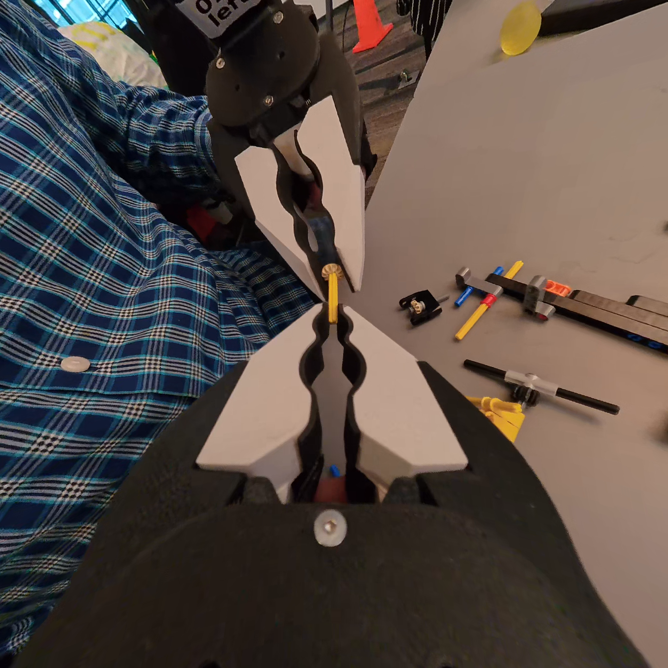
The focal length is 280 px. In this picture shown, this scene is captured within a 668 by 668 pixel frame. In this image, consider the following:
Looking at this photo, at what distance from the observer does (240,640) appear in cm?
3.8

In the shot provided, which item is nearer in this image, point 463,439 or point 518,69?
point 463,439

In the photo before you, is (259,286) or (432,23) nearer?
(259,286)

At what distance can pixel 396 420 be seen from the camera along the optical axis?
2.91 inches

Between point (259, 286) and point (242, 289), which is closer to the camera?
point (242, 289)

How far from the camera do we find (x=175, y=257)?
205mm

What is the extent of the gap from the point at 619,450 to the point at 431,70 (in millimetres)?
556

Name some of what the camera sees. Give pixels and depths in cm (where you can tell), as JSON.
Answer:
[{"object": "grey tabletop", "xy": [524, 181], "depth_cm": 23.7}, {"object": "yellow axle", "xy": [333, 300]}]

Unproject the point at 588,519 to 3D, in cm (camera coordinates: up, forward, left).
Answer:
(-8.5, 12.8, -11.6)

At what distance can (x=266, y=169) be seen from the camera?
0.161 m

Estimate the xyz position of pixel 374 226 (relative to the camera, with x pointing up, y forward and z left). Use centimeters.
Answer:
(11.2, 29.1, -4.2)

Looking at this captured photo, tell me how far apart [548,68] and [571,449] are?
386 mm

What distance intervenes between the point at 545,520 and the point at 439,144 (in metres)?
0.365

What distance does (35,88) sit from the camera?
0.567ft

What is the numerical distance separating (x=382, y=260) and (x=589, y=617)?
0.248 metres

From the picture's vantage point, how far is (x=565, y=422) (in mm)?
148

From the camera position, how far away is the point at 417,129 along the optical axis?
0.346 meters

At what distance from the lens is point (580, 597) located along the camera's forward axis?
0.045 m
